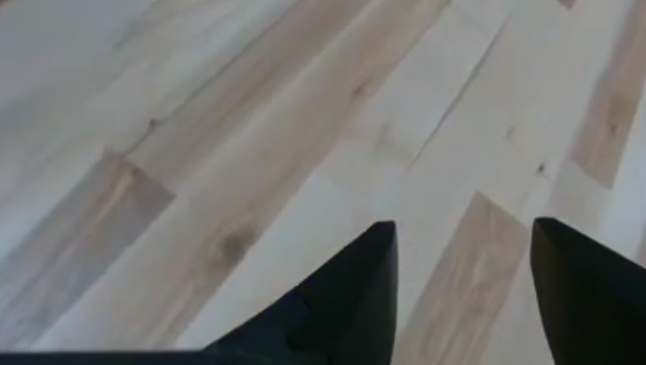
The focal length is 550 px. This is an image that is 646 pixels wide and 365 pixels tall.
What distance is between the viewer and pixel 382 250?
0.089m

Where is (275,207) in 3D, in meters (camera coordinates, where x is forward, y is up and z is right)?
(0.296, -0.013, -0.023)

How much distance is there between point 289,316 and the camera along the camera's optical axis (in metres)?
0.068

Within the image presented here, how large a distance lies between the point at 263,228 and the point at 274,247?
0.011m

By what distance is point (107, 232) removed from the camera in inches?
10.55

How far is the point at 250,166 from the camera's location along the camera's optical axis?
30.1cm

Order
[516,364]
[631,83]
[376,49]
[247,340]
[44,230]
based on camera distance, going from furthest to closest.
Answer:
[631,83] > [376,49] > [516,364] > [44,230] > [247,340]

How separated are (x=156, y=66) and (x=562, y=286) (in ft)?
0.891

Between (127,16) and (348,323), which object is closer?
(348,323)

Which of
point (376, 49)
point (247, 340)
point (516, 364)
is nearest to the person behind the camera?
point (247, 340)

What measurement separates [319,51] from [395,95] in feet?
0.183

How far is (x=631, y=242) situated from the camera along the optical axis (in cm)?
35.8

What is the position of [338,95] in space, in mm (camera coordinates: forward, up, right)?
(337, 54, 10)

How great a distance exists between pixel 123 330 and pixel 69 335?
0.065ft

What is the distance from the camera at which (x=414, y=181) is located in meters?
0.327

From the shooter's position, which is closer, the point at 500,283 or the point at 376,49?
the point at 500,283

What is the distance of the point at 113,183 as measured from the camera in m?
0.278

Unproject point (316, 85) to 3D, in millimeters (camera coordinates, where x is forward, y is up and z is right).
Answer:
(336, 59, -3)

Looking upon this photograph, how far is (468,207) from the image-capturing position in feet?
1.083

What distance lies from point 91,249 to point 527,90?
0.984 ft

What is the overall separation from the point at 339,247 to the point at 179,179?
0.289ft

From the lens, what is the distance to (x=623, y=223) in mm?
363

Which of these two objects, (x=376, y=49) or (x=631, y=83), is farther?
(x=631, y=83)
